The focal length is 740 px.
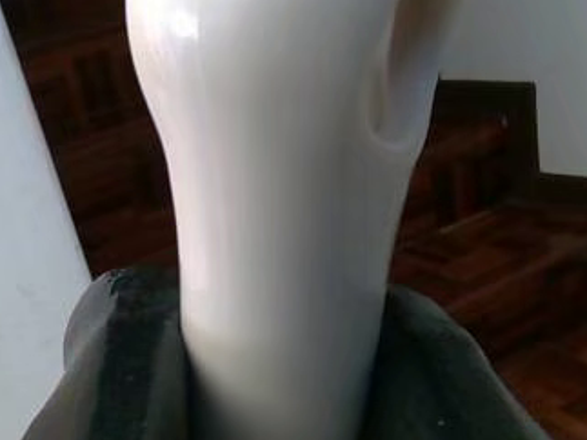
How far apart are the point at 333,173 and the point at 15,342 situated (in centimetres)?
55.4

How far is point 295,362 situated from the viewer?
71mm

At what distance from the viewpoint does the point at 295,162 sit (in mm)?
62

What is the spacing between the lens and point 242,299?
0.068 meters

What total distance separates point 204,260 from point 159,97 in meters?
0.016

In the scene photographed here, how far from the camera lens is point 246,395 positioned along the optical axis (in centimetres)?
7.2

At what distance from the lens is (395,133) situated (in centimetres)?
6.6

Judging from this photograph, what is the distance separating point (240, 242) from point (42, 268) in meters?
0.531

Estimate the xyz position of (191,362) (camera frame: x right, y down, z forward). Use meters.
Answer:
(-0.010, 0.014, 0.073)

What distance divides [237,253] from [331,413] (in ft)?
0.067

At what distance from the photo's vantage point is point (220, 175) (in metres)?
0.064

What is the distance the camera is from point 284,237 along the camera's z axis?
0.214ft

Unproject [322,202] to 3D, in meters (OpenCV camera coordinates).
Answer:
(0.002, -0.002, 0.065)

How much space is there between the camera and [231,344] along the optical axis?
70 mm

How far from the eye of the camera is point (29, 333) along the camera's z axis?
565 mm

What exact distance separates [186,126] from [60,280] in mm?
537

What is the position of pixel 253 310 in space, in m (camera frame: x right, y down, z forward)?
(-0.004, 0.008, 0.068)
